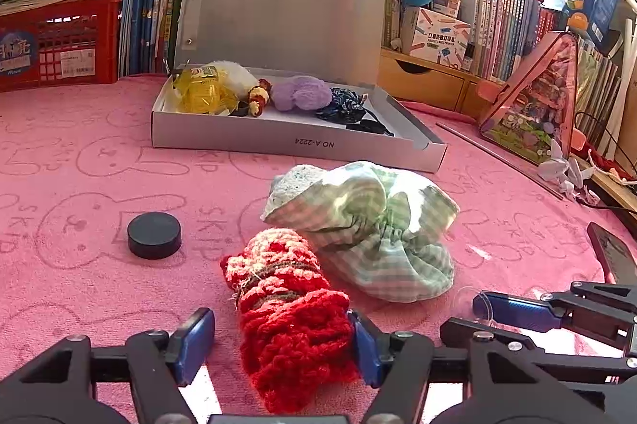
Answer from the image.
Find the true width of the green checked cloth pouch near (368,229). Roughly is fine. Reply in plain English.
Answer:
Roughly 0.07 m.
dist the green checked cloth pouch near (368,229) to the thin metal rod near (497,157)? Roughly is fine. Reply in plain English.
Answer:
Close to 0.41 m.
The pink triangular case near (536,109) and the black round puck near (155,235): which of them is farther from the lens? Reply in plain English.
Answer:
The pink triangular case is the more distant one.
